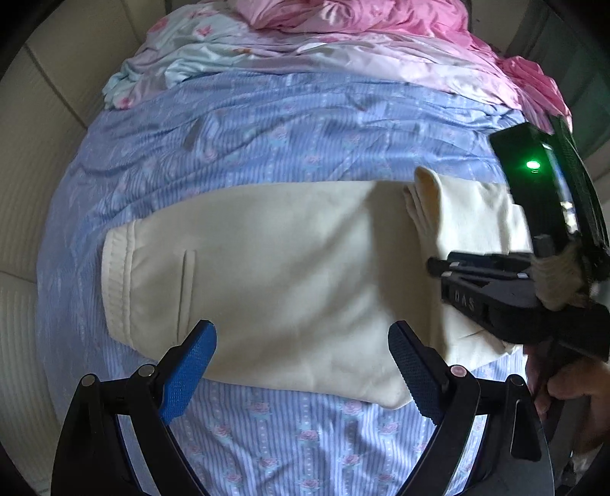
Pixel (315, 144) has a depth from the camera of 28.3 cm.
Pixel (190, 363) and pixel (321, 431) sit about 21.5 cm from each other.
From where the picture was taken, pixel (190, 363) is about 8.1 cm away.
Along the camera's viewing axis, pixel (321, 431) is 21.4 cm out.
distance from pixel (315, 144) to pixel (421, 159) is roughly 15.9 cm
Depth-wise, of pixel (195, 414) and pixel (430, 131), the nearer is pixel (195, 414).
